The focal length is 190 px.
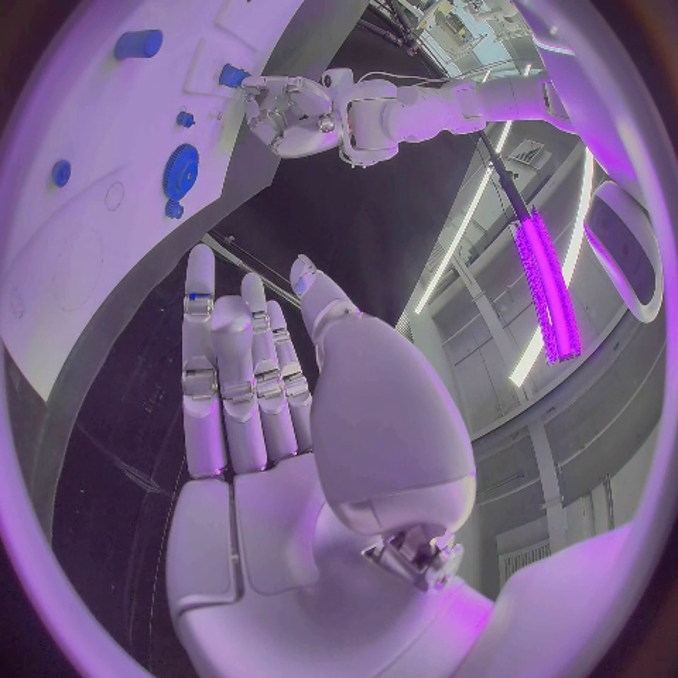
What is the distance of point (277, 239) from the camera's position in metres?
0.955

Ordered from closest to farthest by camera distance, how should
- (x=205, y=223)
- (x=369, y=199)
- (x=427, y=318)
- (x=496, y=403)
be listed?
(x=205, y=223), (x=369, y=199), (x=496, y=403), (x=427, y=318)

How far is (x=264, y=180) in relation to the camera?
583mm

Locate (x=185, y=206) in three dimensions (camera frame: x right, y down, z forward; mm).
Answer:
(-241, -174, 232)

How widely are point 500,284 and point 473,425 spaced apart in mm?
1544

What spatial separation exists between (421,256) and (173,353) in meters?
1.292

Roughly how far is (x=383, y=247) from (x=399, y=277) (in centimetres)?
17.4

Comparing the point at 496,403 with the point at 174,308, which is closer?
the point at 174,308

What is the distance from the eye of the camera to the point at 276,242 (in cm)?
96.1

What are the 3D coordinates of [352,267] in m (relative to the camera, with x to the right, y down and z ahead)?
(0.111, -0.316, 1.032)

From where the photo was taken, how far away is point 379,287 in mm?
1083

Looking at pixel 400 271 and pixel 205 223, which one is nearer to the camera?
pixel 205 223

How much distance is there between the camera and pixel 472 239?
8.474ft

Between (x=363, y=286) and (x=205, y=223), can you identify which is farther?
(x=363, y=286)

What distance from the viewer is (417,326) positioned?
2.249 meters

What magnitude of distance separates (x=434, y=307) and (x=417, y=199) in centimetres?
230.2

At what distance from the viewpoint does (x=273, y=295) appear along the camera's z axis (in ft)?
3.082

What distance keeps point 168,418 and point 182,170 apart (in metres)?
0.686

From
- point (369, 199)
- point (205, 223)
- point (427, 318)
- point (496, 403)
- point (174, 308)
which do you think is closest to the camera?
point (205, 223)

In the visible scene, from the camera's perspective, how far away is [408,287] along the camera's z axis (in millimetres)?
1087

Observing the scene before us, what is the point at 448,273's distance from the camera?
275.1 cm

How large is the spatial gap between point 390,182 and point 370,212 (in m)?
0.168

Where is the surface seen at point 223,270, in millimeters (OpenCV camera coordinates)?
(-520, -262, 811)
